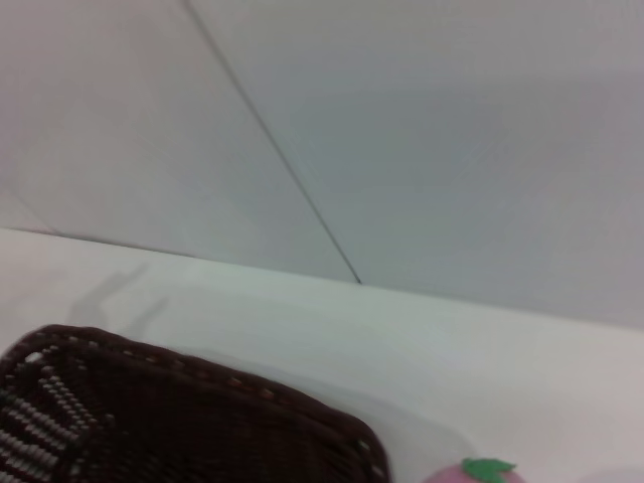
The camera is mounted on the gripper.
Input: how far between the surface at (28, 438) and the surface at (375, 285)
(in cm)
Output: 28.6cm.
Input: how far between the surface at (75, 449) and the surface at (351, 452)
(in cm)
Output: 25.9cm.
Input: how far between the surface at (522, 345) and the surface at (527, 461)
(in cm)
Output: 8.1cm.
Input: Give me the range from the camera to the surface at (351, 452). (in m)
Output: 0.319m.
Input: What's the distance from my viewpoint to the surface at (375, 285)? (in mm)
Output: 510mm.
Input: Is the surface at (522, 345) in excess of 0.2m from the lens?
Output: Yes.
